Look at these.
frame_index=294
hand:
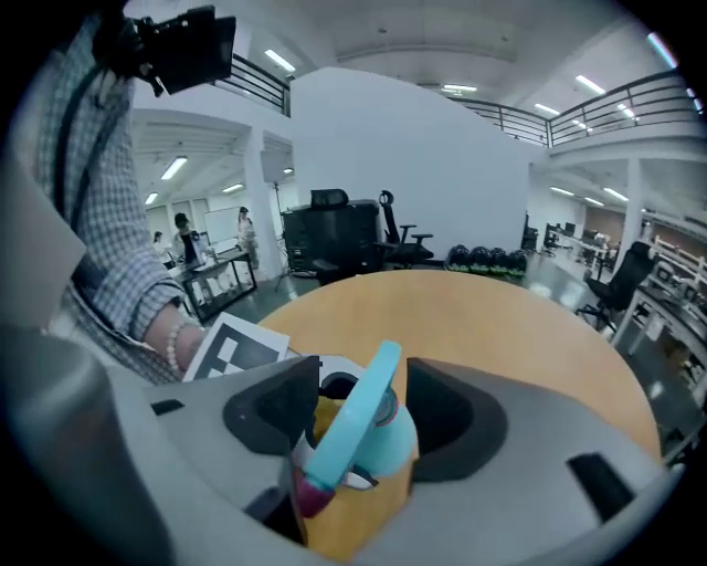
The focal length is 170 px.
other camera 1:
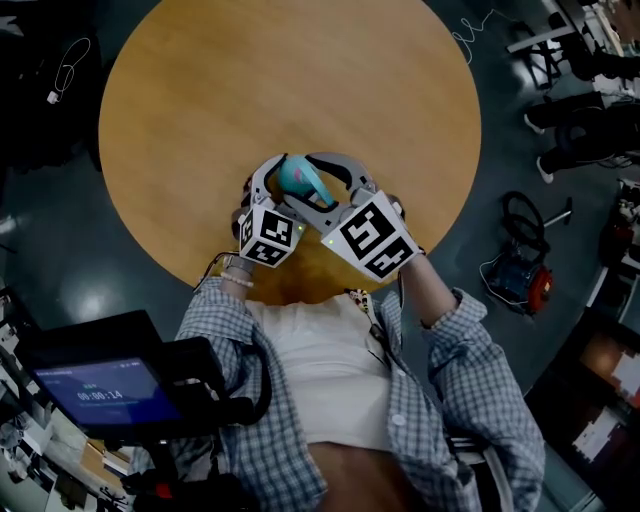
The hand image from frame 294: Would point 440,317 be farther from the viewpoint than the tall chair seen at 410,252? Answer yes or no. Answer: No
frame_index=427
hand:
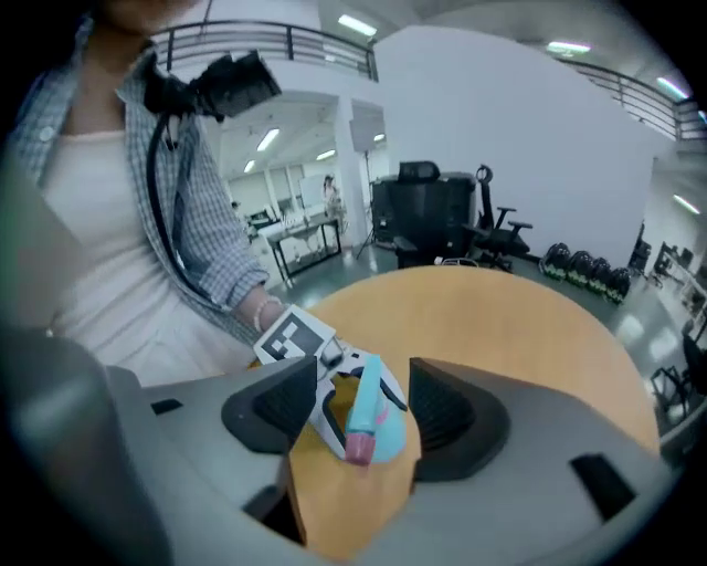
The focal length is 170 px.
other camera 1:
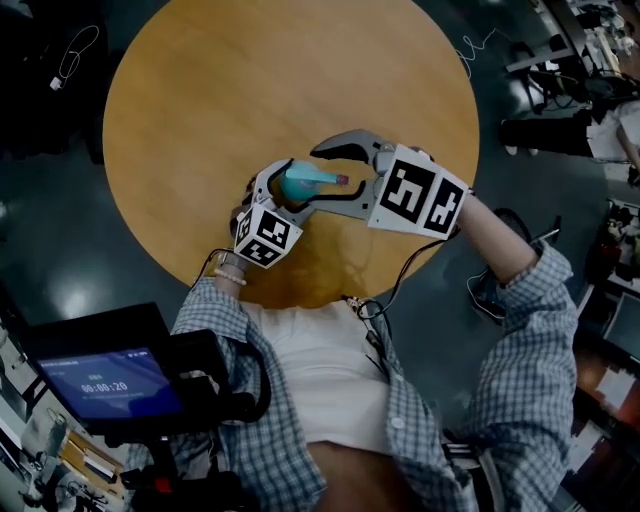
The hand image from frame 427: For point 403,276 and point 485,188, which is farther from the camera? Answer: Point 485,188
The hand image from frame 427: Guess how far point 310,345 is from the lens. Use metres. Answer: Around 0.16 m
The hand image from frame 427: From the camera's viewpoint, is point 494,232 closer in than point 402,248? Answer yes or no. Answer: No
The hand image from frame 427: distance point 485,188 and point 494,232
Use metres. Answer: Around 0.46 m
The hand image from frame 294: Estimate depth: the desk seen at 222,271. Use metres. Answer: Around 1.92 m
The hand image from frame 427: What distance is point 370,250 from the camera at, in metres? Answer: Around 2.53 m
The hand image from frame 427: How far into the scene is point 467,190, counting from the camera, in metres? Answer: Around 1.36 m
